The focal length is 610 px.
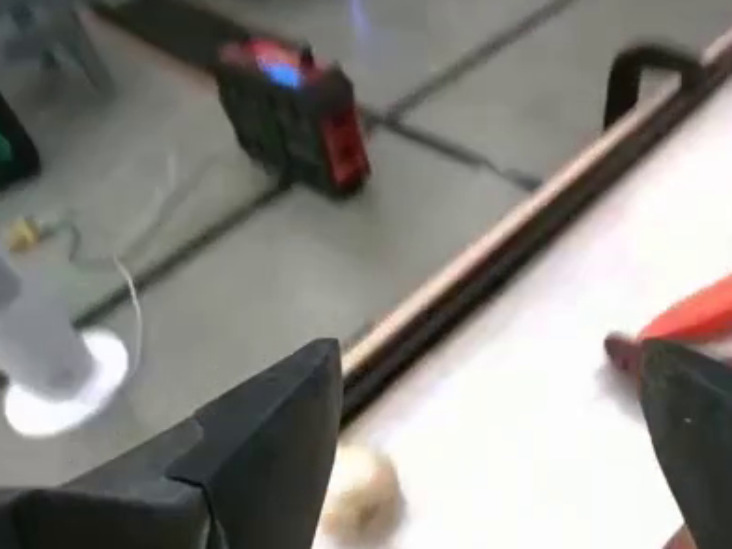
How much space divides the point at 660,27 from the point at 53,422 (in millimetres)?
2486

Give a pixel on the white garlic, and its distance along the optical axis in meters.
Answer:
[363, 486], 0.306 meters

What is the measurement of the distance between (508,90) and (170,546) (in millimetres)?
2301

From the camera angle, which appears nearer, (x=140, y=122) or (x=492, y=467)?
(x=492, y=467)

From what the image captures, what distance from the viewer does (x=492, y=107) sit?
211.6cm

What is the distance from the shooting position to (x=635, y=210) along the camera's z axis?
463mm

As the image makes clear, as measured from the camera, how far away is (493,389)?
375 millimetres

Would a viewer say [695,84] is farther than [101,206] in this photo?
No

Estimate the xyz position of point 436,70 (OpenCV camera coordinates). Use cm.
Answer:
(28.3, -81.5, 237.9)

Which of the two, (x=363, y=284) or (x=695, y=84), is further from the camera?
(x=363, y=284)

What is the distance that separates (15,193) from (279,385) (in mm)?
2523

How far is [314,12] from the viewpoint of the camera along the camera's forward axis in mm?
2972

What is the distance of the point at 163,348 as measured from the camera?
161.4 cm

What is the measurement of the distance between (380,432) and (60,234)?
6.444 feet

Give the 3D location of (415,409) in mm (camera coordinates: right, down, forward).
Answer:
(32, 84, 375)

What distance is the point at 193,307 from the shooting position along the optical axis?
169.8 centimetres

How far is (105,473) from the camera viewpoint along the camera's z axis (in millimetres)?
65

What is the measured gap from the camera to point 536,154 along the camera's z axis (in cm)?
188.6
